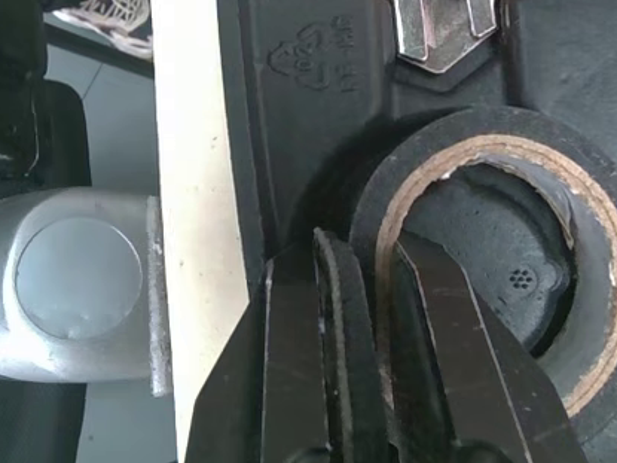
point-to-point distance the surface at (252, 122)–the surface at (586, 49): 2.3 inches
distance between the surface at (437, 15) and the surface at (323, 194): 1.5 inches
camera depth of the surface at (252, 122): 4.1 inches
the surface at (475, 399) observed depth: 2.5 inches
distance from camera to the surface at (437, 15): 4.0 inches
